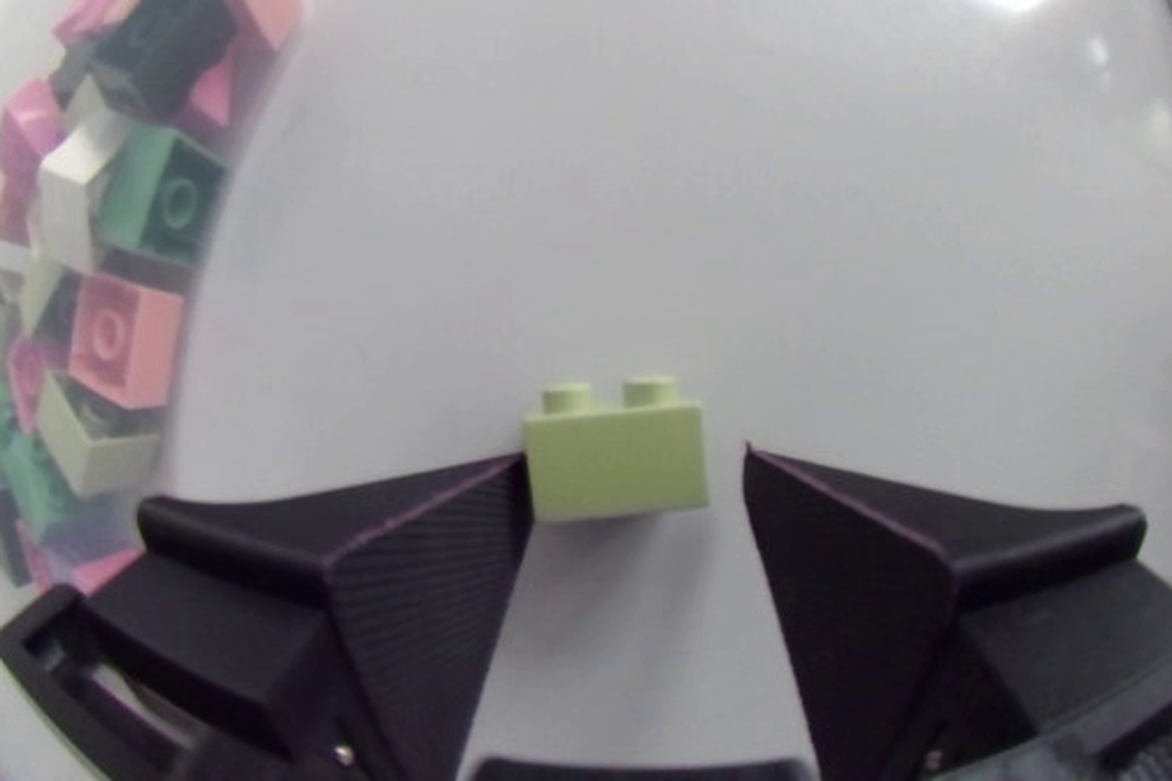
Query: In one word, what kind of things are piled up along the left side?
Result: Bricks
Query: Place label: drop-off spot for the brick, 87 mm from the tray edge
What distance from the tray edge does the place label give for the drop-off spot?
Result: The label gives 87 mm from the tray edge.
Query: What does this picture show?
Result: A black gripper's two fingers are on either side of a light green toy brick on a pale surface, with a pile of colourful bricks off to the left.
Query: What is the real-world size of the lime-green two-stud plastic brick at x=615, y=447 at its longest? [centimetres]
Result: 3.1 centimeters.
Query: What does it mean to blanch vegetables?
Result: Boil briefly, then cool in ice water
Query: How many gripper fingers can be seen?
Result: Two fingers
